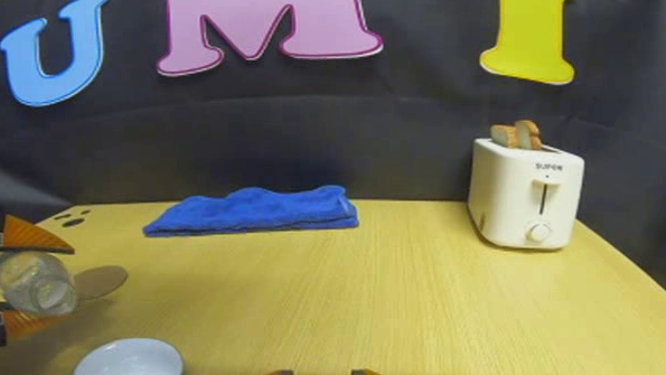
1. Estimate the camera's range to the folded blue towel at (x=253, y=208).
64.1 centimeters
2. Estimate the camera's range to the white toaster at (x=526, y=194).
42.4 centimeters
3. Estimate the camera's range to the spot at (x=243, y=139).
65.5 centimeters
4. Estimate the camera's range to the wooden table at (x=452, y=339).
29.0 centimeters
5. Estimate the camera's range to the round brown coaster at (x=102, y=280).
42.1 centimeters
